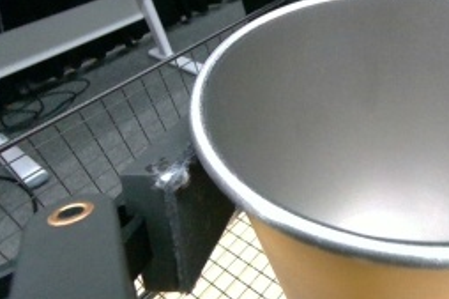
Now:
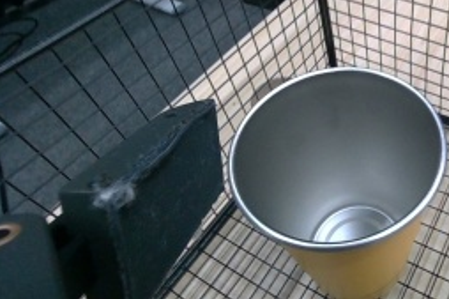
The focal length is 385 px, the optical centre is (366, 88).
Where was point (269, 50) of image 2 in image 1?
hidden
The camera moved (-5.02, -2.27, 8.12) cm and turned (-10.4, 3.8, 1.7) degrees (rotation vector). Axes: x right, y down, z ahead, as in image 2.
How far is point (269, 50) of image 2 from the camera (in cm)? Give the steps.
In image 1: hidden, so can't triangulate
Depth ≈ 39.5 cm
